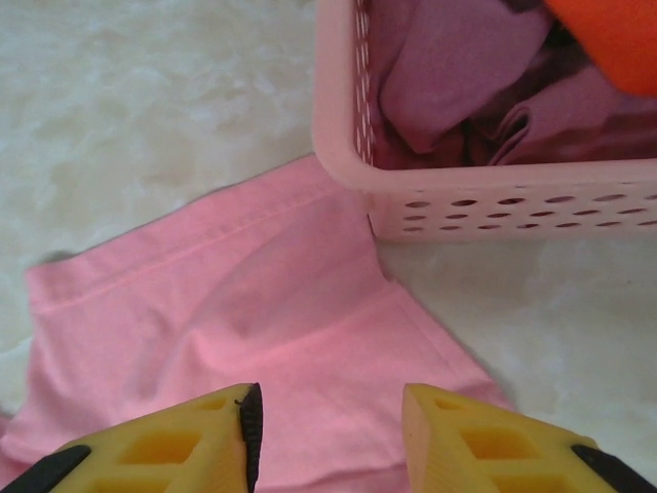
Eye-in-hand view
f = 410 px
<question>What's the depth of the spot at pixel (39,123) in this frame in millimeters?</question>
<answer>233</answer>
<question>If you stretched a string from the spot at pixel (62,191) straight to the pink lattice basket seen at (493,200), how long would it be in millimeters?</question>
<answer>218</answer>
<question>Tell me how far into the scene the pink lattice basket seen at (493,200) sits, measured from the camera. (in millimeters)</question>
<answer>127</answer>
<question>The spot at pixel (649,236) and the spot at pixel (62,191): which one is nearer to the camera?</question>
<answer>spot at pixel (649,236)</answer>
<question>Need the farther of the spot at pixel (236,393) and the spot at pixel (286,292) from the camera.</question>
<answer>spot at pixel (286,292)</answer>
<question>Could you check if the spot at pixel (535,368) is closer to the camera than 93 millimetres? Reply YES or NO.</question>
<answer>NO</answer>
<question>Using depth, how far is the spot at pixel (649,236) from the spot at pixel (236,393) in millimeters?</question>
<answer>180</answer>
<question>What's the distance to the spot at pixel (255,122) from the camera position in millimeters?</question>
<answer>213</answer>
